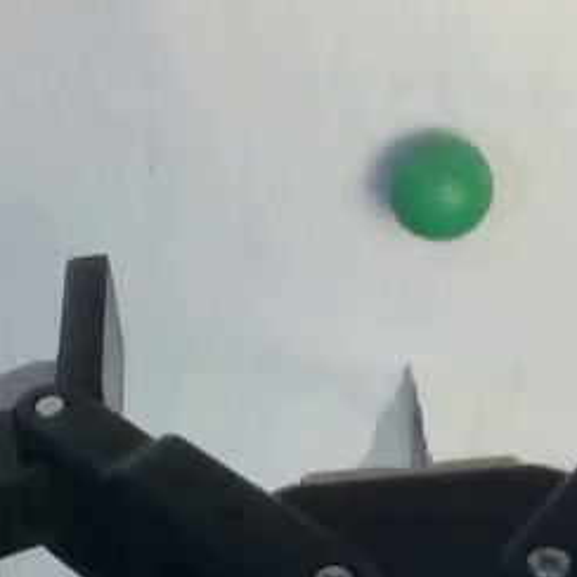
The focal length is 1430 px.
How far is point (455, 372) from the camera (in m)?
0.701
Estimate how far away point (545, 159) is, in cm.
61.5
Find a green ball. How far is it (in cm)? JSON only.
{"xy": [438, 183], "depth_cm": 58.3}
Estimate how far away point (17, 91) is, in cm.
59.2
